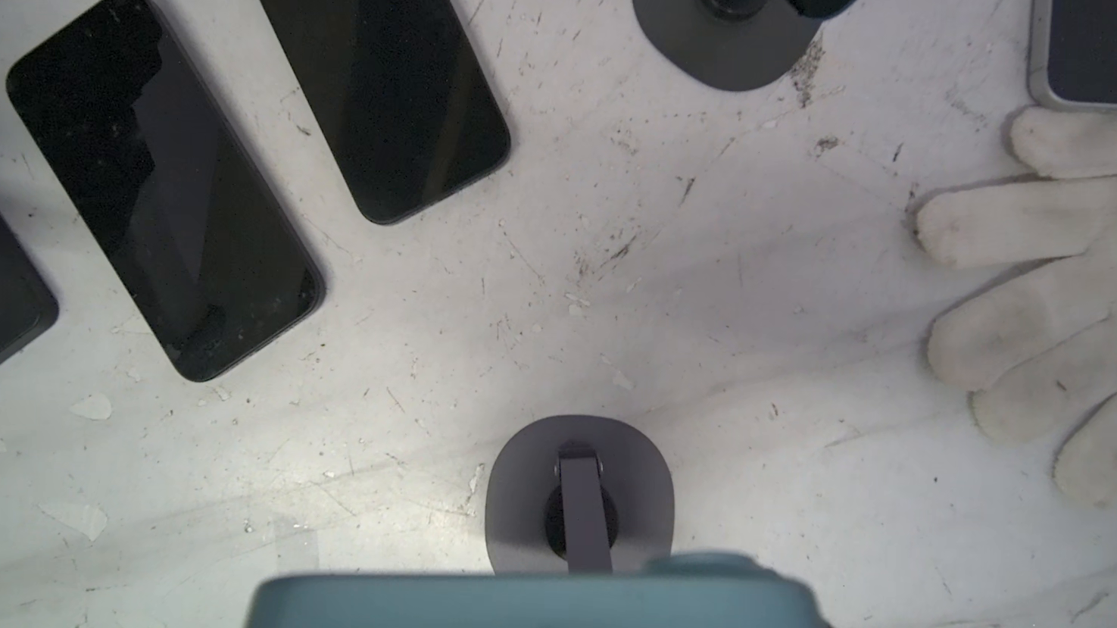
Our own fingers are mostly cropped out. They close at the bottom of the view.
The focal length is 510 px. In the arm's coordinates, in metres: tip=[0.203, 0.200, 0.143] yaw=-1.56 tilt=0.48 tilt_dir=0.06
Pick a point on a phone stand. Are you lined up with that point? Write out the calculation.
Phone stand: pixel (576, 497)
Going straight down, the gripper lands at: (546, 439)
Gap right in the image ≈ 0.012 m
Gap up in the image ≈ -0.015 m
Image right, in the arm's axes = (cos(yaw), sin(yaw)) = (cos(-1.56), sin(-1.56)) = (0.011, -1.000)
Image up, in the arm's axes = (-sin(yaw), cos(yaw)) = (1.000, 0.011)
Move = gap right × image right + gap up × image up = 0.012 × (0.011, -1.000) + (-0.015) × (1.000, 0.011) = (-0.015, -0.012) m
Target = tip + move = (0.203, 0.200) + (-0.015, -0.012) = (0.188, 0.188) m
Distance to move = √((-0.015)² + (-0.012)²) = 0.019 m
Lined up (within 0.02 m)? 0.019 < 0.02, so yes
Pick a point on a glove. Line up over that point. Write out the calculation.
Glove: pixel (1091, 292)
Going straight down, the gripper lands at: (546, 439)
Gap right in the image ≈ 0.236 m
Gap up in the image ≈ 0.060 m
Image right, in the arm's axes = (cos(yaw), sin(yaw)) = (cos(-1.56), sin(-1.56)) = (0.011, -1.000)
Image up, in the arm's axes = (-sin(yaw), cos(yaw)) = (1.000, 0.011)
Move = gap right × image right + gap up × image up = 0.236 × (0.011, -1.000) + 0.060 × (1.000, 0.011) = (0.063, -0.235) m
Target = tip + move = (0.203, 0.200) + (0.063, -0.235) = (0.266, -0.035) m
Distance to move = √(0.063² + (-0.235)²) = 0.243 m
Lined up before the move (within 0.02 m)? 0.243 ≥ 0.02, so no
